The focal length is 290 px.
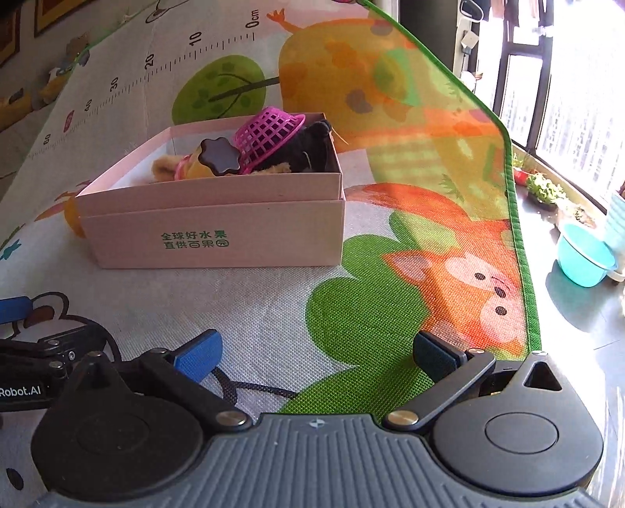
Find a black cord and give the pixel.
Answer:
(253, 386)

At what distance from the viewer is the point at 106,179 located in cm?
18.8

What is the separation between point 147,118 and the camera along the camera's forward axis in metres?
0.389

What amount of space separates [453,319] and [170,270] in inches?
7.74

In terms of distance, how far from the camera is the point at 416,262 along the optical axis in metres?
0.207

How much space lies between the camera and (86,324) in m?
0.153

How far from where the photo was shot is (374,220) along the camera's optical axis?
0.822 feet

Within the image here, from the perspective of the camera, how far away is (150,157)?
0.258 metres

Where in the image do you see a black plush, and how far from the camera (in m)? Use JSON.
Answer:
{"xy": [312, 148], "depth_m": 0.224}

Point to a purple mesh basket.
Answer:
(269,131)

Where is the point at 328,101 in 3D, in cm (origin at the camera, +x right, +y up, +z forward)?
(1.6, 22.1, 35.4)

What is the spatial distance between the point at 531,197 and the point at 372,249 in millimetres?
1742

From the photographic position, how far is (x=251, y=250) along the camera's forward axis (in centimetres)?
18.9

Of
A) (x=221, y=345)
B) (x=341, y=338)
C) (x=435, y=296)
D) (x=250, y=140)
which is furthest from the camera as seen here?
(x=250, y=140)

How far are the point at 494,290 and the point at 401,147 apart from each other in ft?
0.760

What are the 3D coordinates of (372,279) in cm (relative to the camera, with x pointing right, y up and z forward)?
(3.7, -1.1, 19.1)

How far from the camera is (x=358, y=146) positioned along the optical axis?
0.353 metres

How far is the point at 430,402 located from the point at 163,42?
2.021 feet

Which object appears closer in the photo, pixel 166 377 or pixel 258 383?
pixel 166 377

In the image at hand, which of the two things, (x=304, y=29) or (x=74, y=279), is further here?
(x=304, y=29)

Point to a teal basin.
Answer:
(584, 254)
